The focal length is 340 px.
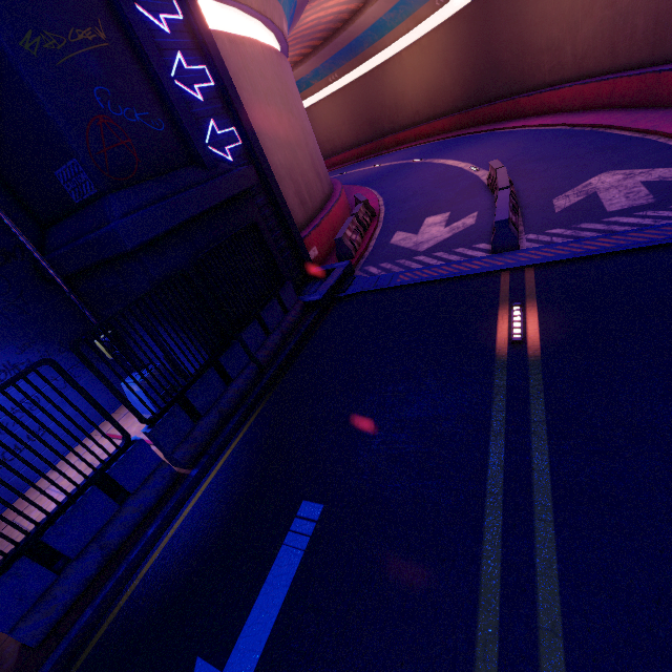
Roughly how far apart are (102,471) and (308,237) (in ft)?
31.2

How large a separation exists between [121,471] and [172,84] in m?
8.15

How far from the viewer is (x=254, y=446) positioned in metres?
6.12

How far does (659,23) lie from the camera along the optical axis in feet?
42.4

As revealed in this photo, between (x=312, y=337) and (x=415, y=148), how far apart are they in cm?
2970

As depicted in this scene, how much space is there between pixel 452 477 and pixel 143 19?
1085 centimetres

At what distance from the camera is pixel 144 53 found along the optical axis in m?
7.11

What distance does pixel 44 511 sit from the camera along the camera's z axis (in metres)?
4.54

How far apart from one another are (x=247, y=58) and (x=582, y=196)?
1156 cm

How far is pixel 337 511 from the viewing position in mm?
4473

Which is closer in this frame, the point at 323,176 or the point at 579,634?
the point at 579,634

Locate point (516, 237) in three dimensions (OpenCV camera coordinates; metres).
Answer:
(4.43, -2.42, 8.27)

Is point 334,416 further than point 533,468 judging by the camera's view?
Yes

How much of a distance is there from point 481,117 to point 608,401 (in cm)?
2974

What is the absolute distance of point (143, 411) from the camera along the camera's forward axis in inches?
309

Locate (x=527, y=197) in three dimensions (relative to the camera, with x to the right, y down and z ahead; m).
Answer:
(6.29, -4.53, 11.02)

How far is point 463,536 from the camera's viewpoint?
3686 millimetres

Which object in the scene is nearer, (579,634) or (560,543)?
(579,634)

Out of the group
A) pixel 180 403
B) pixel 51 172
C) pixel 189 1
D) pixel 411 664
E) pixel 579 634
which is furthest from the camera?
pixel 189 1

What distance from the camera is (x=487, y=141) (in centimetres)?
2130

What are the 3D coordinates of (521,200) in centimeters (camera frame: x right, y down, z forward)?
(611, -448, 1108)

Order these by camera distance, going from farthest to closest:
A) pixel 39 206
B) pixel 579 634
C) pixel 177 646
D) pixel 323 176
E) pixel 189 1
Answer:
pixel 323 176
pixel 189 1
pixel 39 206
pixel 177 646
pixel 579 634

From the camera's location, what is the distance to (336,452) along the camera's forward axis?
17.4 feet
